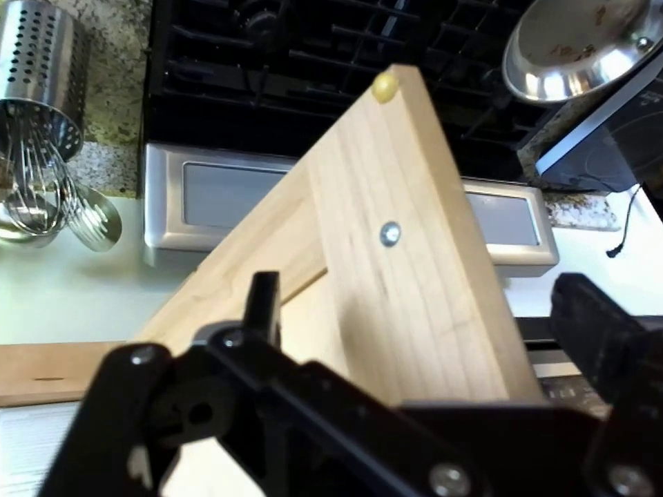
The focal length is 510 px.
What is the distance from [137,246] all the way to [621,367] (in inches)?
29.86

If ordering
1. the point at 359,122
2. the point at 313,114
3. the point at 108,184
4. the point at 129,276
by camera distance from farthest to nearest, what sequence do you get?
the point at 313,114, the point at 108,184, the point at 129,276, the point at 359,122

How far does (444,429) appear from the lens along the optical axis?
0.090 meters

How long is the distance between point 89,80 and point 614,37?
83.2 cm

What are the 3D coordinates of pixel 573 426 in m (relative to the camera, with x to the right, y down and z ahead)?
(0.043, 0.032, 0.091)

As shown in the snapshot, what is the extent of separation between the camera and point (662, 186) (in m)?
1.264

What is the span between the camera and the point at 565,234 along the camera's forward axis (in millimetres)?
1175

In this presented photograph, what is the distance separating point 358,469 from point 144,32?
762 millimetres

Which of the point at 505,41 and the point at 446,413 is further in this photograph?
the point at 505,41

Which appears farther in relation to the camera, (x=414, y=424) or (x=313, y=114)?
(x=313, y=114)

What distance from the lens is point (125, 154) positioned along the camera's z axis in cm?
85.9

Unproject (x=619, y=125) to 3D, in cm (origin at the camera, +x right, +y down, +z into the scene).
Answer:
(56.1, -23.9, 99.8)

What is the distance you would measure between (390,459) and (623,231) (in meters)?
1.379

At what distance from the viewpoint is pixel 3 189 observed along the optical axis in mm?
629

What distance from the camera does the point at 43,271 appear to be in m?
0.718

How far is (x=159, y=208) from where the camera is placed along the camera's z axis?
68.8cm

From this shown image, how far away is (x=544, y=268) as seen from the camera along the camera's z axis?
3.158ft

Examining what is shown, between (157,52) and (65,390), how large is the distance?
51.1cm

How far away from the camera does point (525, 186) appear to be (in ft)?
3.324

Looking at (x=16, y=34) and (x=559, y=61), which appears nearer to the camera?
(x=16, y=34)

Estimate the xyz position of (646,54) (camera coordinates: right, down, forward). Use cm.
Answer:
(50.7, -31.3, 82.3)

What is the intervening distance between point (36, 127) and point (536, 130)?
87.9 cm

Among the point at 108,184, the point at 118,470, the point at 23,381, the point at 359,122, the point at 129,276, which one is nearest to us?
the point at 118,470
